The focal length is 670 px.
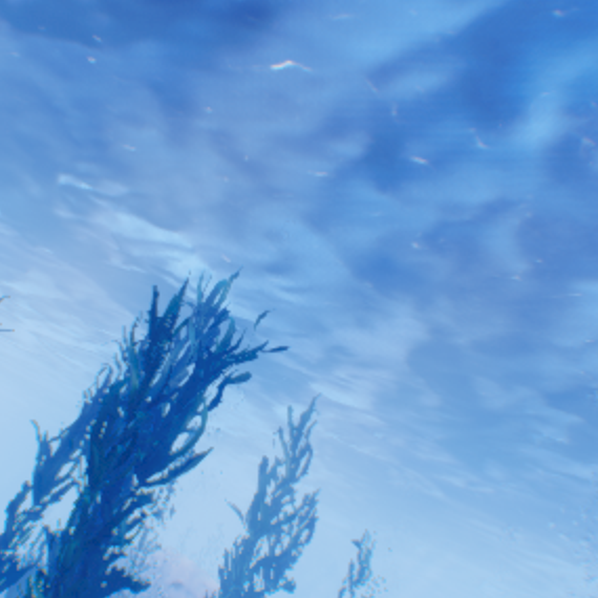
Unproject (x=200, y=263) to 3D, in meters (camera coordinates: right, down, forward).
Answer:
(-2.76, -0.92, 18.15)

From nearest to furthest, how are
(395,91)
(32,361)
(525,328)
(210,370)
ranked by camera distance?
(210,370) < (395,91) < (525,328) < (32,361)

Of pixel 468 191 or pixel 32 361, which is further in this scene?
pixel 32 361

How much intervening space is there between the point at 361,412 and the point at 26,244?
13.3 meters

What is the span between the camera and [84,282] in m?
23.3

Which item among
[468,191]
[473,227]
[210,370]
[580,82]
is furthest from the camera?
[473,227]

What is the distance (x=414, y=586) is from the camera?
79.6 meters

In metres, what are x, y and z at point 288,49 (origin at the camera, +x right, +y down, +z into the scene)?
(-0.21, -3.63, 10.10)

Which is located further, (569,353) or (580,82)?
(569,353)

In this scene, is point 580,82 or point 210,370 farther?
point 580,82

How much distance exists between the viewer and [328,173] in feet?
40.9

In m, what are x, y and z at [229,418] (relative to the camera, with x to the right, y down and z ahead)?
(-3.75, 6.34, 34.62)

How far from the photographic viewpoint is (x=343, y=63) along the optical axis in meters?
10.0

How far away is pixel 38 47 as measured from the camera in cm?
1213

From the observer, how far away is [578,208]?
36.2ft

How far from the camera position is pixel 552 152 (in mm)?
10147

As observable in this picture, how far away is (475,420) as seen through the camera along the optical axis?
21208 millimetres

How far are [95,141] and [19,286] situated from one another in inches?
585

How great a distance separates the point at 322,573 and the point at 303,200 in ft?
176

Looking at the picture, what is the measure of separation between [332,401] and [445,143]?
15665mm

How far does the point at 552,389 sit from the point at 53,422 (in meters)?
65.9

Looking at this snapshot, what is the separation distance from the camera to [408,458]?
28262 mm

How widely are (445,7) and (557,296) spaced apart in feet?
22.1
